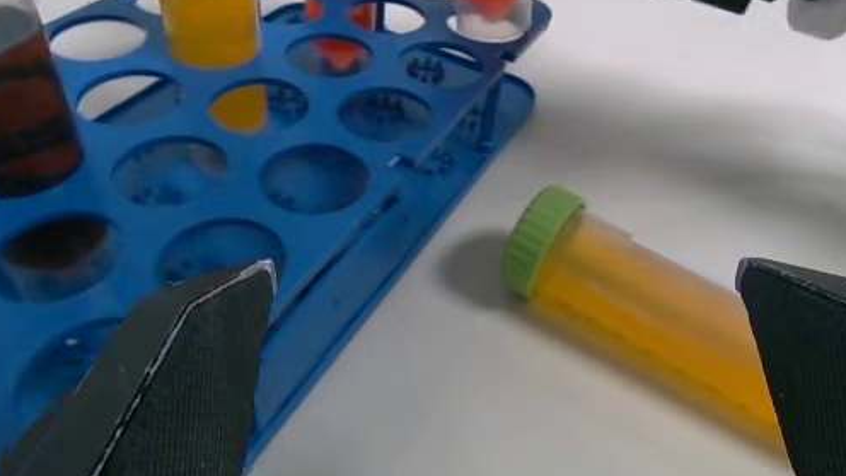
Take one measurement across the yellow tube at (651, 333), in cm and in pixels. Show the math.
Real span: about 3.3 cm
Endpoints: (630, 368), (690, 271)
Apparent span = sqrt((690 - 630)^2 + (368 - 271)^2) = 114 px
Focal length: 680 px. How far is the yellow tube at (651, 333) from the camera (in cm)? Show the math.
Distance from the camera = focal length * real span / apparent span = 680 * 3.3 / 114 = 19.7 cm
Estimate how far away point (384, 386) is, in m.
0.18
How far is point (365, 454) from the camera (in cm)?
16.8
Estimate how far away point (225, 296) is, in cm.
8.4
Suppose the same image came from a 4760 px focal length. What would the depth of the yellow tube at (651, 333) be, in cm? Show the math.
Distance from the camera = focal length * real span / apparent span = 4760 * 3.3 / 114 = 137.8 cm
